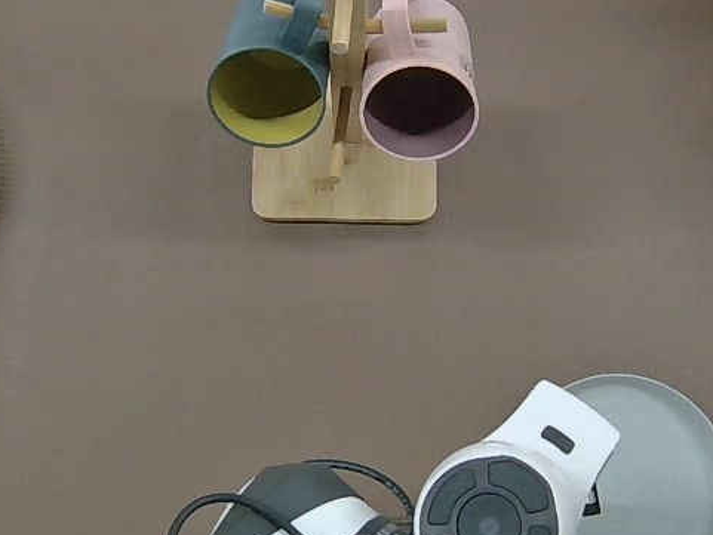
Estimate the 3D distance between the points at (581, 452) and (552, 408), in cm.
3.4
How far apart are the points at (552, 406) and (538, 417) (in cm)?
1.1
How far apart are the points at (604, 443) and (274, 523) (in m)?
0.224
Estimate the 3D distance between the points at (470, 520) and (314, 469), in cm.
11.7
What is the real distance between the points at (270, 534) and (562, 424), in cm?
20.9
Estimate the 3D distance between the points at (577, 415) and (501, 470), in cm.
15.7
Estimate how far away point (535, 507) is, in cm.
51.4
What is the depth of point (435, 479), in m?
0.524
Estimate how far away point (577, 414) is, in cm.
66.3
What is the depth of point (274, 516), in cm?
56.3
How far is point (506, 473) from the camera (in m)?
0.520
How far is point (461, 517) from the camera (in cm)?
51.3
